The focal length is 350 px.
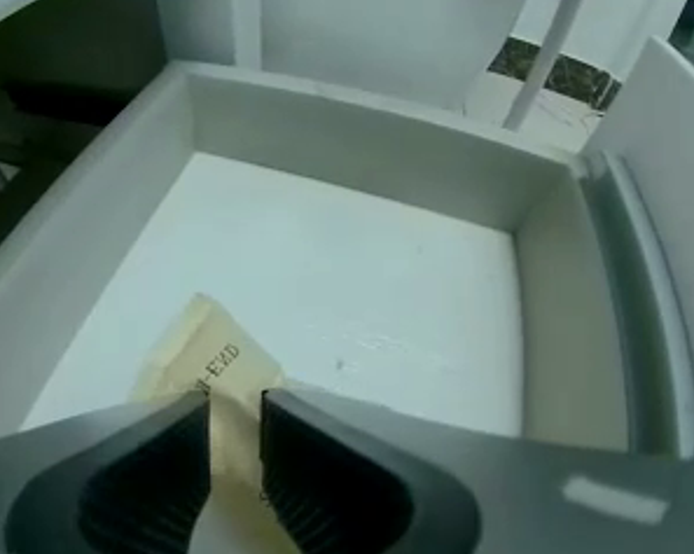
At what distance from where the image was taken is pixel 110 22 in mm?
152

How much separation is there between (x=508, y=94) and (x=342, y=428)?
99.4cm

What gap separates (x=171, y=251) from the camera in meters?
0.166

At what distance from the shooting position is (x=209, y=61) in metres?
0.175

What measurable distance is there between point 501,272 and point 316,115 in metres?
0.131

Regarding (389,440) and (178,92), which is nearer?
(389,440)

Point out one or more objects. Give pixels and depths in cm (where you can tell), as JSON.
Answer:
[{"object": "small flat packet", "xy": [213, 351]}, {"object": "open drawer", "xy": [363, 125], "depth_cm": 17.6}]

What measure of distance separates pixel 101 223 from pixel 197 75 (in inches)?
3.89

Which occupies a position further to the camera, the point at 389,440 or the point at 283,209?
the point at 283,209

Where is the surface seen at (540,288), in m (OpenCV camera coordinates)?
(0.097, 0.008, 0.181)

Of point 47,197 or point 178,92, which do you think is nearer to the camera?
point 47,197

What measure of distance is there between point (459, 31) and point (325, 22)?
0.684 feet

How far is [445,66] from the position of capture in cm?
51.6

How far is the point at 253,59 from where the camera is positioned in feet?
0.664

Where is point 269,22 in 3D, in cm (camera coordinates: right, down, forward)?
(-8.2, -33.7, 38.8)

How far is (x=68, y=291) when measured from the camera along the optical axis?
119 mm

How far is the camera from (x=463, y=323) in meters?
0.182

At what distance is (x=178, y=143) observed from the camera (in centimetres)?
17.8
